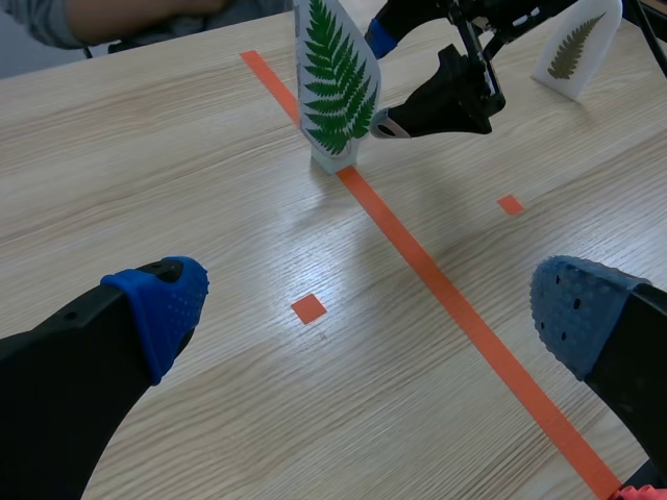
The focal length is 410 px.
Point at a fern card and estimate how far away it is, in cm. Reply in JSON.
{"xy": [336, 78], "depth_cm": 28.2}
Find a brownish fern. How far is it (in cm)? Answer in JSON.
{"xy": [572, 47], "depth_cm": 41.3}
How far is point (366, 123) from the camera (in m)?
0.32
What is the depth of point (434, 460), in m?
0.25
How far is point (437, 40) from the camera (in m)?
0.48
